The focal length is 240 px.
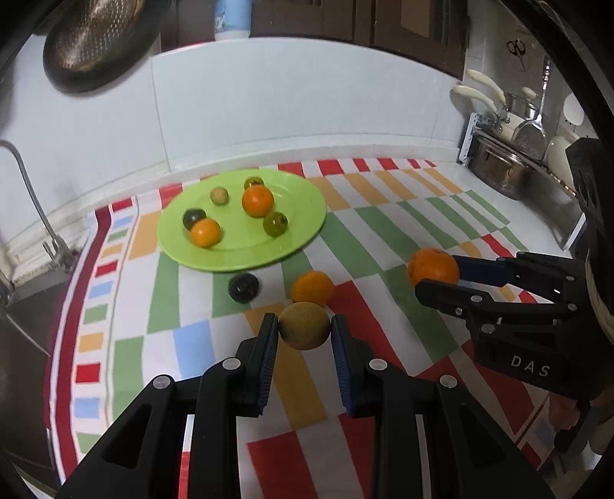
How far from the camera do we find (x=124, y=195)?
11.84 inches

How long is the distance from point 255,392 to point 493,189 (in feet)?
2.21

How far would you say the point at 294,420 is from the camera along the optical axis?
13.8 cm

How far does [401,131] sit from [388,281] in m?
0.40

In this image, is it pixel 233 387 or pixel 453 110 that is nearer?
pixel 233 387

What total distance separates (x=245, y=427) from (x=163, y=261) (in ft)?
0.66

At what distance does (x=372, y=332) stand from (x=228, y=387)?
0.491 ft

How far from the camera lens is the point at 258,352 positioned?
0.275 feet

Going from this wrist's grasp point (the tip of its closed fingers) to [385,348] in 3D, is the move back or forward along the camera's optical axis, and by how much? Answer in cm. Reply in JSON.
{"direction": "forward", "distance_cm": 4.8}

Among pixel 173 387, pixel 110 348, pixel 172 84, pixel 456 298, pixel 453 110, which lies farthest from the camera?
pixel 453 110

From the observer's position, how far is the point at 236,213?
298 mm

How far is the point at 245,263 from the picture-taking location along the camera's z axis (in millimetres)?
220

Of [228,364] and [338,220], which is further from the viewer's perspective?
[338,220]

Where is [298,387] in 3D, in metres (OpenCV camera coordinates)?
(-0.004, 0.093, 0.156)

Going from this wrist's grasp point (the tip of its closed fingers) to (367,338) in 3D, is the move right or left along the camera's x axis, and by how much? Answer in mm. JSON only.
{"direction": "right", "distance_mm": 53}

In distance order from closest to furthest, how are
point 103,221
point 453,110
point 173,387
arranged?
point 173,387 → point 103,221 → point 453,110

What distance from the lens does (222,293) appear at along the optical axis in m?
0.21

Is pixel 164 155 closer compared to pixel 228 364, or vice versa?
pixel 228 364

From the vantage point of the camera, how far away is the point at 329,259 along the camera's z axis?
0.25 m

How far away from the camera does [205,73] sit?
0.24 metres

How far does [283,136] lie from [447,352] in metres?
0.40

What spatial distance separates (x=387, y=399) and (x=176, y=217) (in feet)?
1.01

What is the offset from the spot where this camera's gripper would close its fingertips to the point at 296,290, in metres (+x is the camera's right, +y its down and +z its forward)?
(-0.006, -0.010, 0.063)

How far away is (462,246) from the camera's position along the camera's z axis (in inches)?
10.70

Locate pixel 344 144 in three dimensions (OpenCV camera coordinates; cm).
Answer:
(7.8, -22.4, 41.0)

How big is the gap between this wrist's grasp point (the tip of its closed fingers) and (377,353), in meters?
0.09

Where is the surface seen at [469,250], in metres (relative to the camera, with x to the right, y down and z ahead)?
(0.229, -0.015, 0.269)
